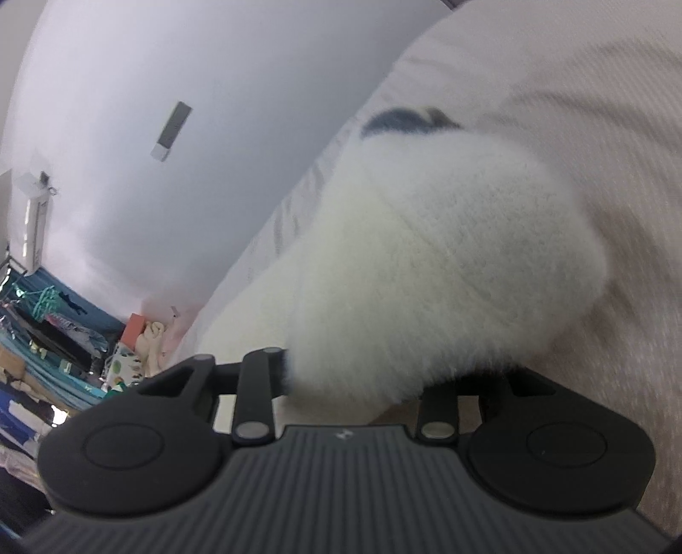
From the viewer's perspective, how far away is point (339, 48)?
114.8 centimetres

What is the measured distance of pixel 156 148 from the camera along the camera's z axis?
4.273ft

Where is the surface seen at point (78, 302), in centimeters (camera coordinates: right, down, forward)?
(-179.3, 25.2, 156.4)

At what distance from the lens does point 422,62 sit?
406 millimetres

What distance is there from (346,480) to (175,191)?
1.692m

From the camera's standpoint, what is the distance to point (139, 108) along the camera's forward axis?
1173 mm

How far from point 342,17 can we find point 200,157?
92.9cm

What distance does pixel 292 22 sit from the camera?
41.77 inches

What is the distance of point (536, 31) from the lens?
181 mm

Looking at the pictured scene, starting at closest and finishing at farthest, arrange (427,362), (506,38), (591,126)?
(427,362) → (591,126) → (506,38)

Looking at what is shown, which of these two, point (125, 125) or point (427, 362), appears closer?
point (427, 362)

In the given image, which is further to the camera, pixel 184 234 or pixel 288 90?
pixel 184 234

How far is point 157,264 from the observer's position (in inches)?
65.07

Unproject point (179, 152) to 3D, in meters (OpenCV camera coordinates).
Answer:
(-0.807, -0.551, 1.331)

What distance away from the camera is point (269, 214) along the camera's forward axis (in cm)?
155.4

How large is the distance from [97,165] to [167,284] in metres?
0.848

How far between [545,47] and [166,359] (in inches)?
74.56

